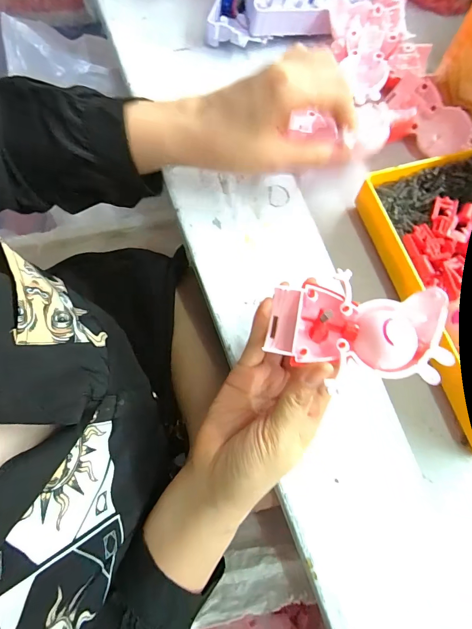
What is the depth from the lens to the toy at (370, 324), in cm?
20.2
